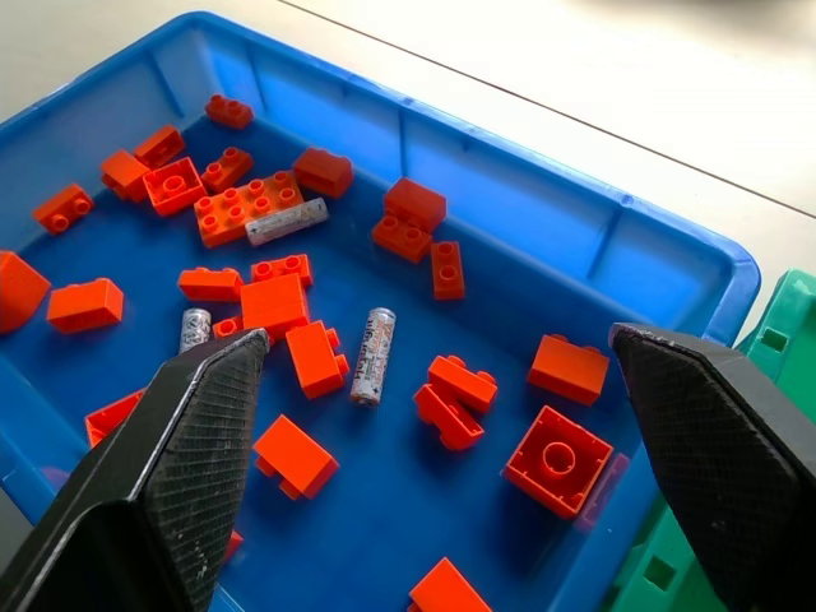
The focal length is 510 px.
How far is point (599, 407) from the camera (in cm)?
21.3
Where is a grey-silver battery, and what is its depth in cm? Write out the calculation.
Position in the image: (378, 337)
Opposite edges: (363, 404), (383, 307)
Span in pixels = √((383 − 363)² + (404 − 307)²) = 99 px
True span ≈ 4.7 cm
Distance = focal length × true span ÷ span in pixels = 510 × 4.7 ÷ 99 = 24.2 cm
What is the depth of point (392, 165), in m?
0.278
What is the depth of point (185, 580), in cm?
6.2
